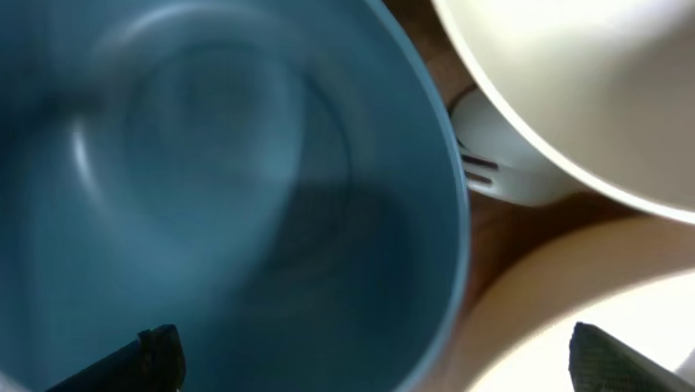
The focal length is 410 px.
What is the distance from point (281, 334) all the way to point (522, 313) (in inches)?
3.74

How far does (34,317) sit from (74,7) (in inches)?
4.21

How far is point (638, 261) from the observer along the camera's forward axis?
11.6 cm

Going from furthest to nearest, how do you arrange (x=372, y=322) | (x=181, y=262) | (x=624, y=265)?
(x=181, y=262)
(x=372, y=322)
(x=624, y=265)

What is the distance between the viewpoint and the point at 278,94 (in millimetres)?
155

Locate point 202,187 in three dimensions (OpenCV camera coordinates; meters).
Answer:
(-0.060, -0.003, 0.174)

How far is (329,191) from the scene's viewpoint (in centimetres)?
16.6

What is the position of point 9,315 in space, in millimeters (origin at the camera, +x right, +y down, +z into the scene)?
(-116, 41, 145)

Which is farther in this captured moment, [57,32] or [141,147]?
[141,147]

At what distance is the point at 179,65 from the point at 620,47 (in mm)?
155

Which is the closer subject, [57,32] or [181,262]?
[57,32]

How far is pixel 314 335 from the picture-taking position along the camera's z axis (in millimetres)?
162

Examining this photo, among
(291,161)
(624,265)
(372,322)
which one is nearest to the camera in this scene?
(624,265)

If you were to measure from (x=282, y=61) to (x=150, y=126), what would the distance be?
0.060 meters

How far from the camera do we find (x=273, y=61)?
0.150 m

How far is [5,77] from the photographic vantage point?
133mm

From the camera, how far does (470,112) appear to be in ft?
0.490

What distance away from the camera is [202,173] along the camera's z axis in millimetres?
172

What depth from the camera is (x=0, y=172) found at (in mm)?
145

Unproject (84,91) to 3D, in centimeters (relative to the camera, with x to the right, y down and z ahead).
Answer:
(-9.6, -3.8, 15.4)

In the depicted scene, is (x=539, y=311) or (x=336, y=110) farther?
(x=336, y=110)

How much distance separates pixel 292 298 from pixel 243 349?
0.028 meters

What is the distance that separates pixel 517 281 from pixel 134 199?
0.157 meters
